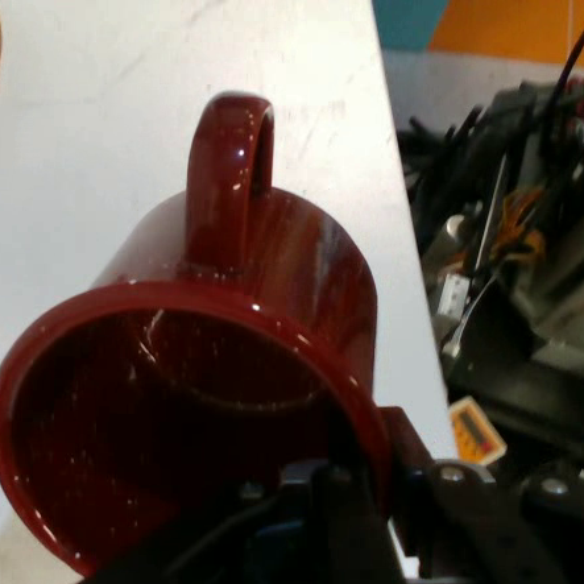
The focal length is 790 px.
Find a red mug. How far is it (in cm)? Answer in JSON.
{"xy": [201, 372], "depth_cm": 23.5}
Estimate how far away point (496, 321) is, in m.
0.712
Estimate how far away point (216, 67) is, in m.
0.414
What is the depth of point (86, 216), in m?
0.367
